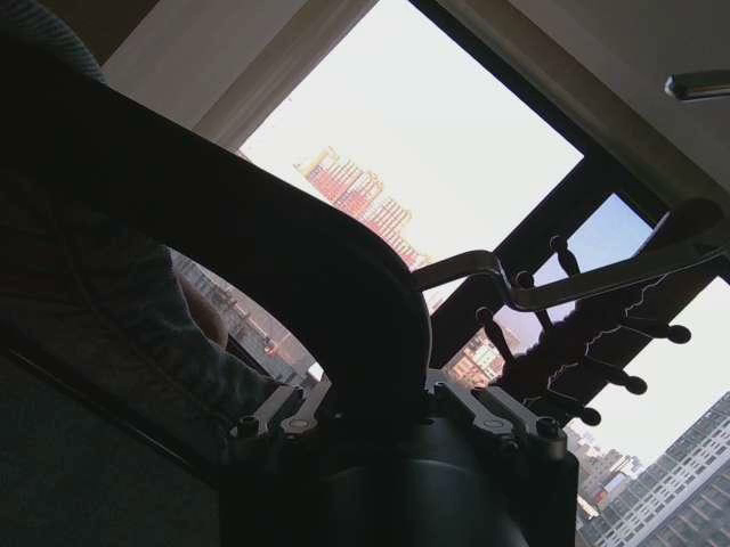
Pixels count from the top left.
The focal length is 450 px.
[INFO] the surface at [578, 248] distance from viewpoint: 6 ft
